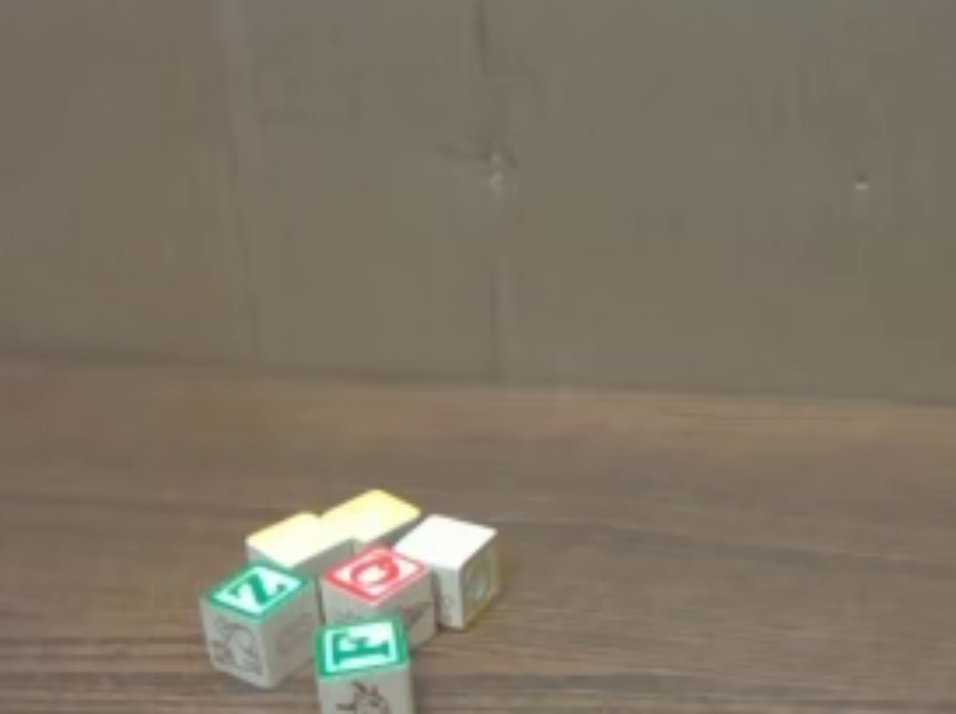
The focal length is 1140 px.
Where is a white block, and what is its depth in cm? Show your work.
Pixel: (456, 547)
Endpoints: (432, 515), (484, 607)
Size in the image = sqrt((484 - 432)^2 + (607 - 515)^2) = 106 px
Actual size ≈ 4.1 cm
Depth = focal length * actual size / size in the image = 1140 * 4.1 / 106 = 44.1 cm
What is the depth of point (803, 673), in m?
0.41
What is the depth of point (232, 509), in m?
0.53
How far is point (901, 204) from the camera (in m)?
0.56
